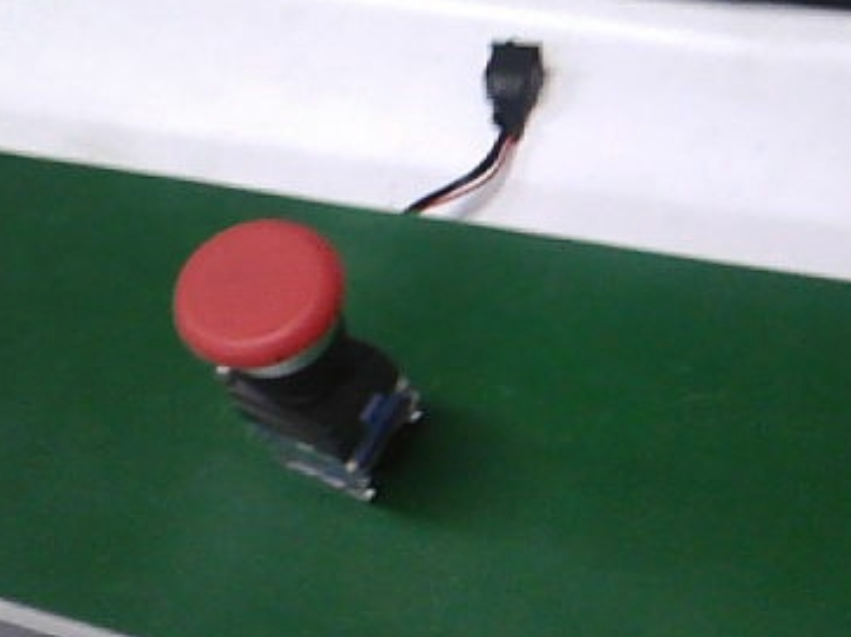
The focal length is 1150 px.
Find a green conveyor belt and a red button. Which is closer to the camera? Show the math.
Green conveyor belt: pixel (699, 497), depth: about 29.1 cm
Red button: pixel (262, 287), depth: about 23.0 cm
Compare the depths: 23.0 < 29.1
Closer: red button
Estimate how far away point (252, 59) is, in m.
0.48
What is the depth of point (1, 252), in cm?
36.6
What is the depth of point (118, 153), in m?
0.47
